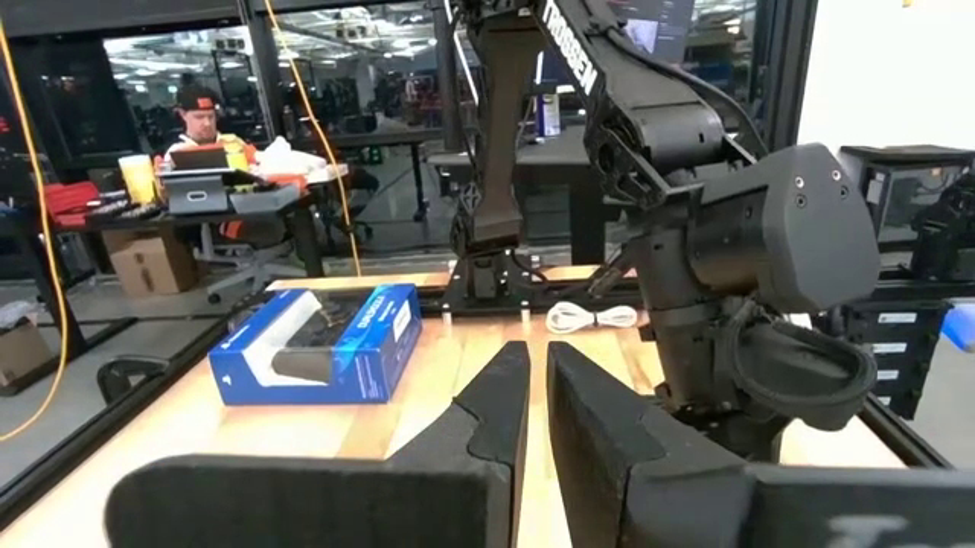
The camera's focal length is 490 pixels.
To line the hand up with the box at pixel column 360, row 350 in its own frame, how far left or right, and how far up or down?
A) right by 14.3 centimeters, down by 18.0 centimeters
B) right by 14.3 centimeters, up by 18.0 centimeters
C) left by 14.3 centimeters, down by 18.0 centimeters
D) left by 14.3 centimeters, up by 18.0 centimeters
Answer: C) left by 14.3 centimeters, down by 18.0 centimeters
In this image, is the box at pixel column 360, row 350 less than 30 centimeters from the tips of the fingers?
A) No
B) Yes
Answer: A) No
